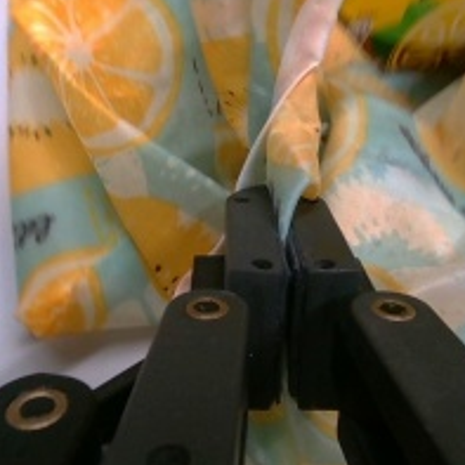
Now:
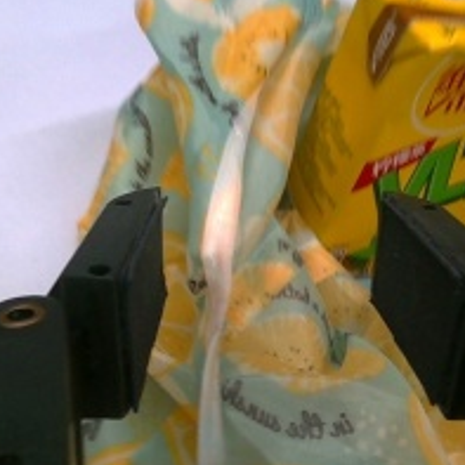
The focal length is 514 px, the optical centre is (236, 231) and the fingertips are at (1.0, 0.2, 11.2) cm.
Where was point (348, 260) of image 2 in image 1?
[371, 43]
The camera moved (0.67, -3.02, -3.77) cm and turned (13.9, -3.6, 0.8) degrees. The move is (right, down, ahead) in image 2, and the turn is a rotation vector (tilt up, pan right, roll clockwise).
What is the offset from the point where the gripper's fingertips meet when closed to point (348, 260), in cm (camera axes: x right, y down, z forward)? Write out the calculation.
Same point in image 1: (371, 43)
Lens distortion: small
With the camera's turn undone = (371, 43) rotated by (-13.9, 3.6, -0.8) degrees = (396, 171)
Parallax in y = 171 − 260 = -89 px
Pixels from centre = 171 − 231 = -60 px
Depth = (focal length × move down − pixels from centre × move ahead) / parallax = (514 × (-3.02) − (-60) × (-3.77)) / (-89) = (-1552.28 − 226.2) / (-89) = -1778.48 / (-89) = 20.0 cm
Right of the camera = (x − centre x) × depth / focal length = (348 − 236) × 20.0 / 514 = 4.4 cm
Down from the camera = (y − centre y) × depth / focal length = (260 − 231) × 20.0 / 514 = 1.1 cm
Offset = (right, down, depth) − fingertips = (4.4, 1.1, 20.0) − (1.0, 0.2, 11.2) = (3.4, 0.9, 8.8) cm
If I closed now, would that point be between the fingertips? no
